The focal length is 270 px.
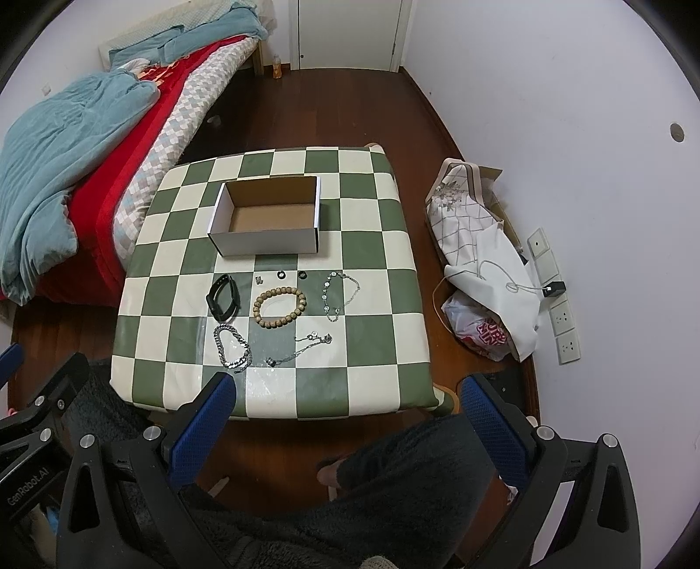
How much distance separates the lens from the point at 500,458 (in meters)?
0.069

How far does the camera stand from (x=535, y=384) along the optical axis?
753 millimetres

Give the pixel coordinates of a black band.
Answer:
(223,298)

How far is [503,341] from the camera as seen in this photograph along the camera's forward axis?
0.697m

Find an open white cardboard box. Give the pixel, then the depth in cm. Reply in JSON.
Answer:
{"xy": [267, 247], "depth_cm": 44.1}

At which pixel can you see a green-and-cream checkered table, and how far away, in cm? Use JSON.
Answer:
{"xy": [372, 244], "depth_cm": 47.9}

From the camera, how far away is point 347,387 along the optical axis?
0.383m

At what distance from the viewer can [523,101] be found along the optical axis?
63.2 cm

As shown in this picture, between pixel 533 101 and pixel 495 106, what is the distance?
249 millimetres

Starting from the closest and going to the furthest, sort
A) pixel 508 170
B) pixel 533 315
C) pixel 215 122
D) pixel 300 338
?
pixel 300 338 → pixel 533 315 → pixel 508 170 → pixel 215 122

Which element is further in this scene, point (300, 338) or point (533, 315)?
point (533, 315)

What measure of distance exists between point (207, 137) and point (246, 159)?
1109mm

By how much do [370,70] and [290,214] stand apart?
2.265m

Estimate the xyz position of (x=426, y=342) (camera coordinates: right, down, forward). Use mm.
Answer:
(126, 73, 420)

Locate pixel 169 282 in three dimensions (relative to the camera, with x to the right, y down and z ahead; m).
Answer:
(-0.334, -0.029, 0.424)

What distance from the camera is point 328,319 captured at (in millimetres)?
420

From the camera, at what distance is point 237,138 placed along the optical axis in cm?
124.1

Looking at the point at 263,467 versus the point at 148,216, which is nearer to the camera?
the point at 148,216

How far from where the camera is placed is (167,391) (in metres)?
0.351

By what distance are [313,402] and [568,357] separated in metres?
0.764
